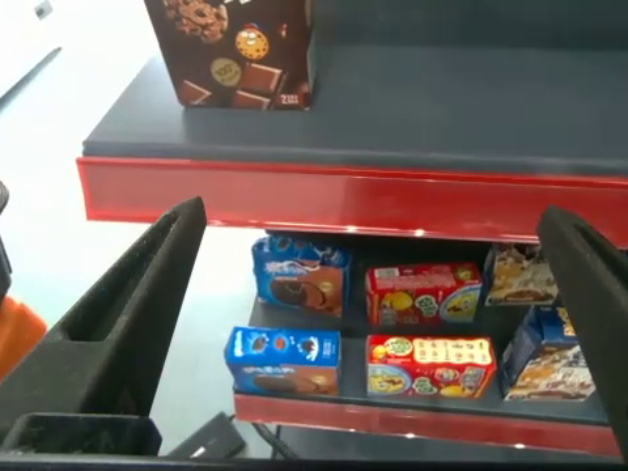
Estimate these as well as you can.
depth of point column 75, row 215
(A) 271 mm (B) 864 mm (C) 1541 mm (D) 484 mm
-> (C)
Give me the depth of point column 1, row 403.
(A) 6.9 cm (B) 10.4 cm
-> (A)
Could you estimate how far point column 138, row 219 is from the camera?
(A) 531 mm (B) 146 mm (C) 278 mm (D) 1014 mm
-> (C)
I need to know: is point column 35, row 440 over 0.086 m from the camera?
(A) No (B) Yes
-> (A)
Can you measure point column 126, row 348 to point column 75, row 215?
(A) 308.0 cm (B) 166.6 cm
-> (B)
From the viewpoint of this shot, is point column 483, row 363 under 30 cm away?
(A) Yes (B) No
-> (B)
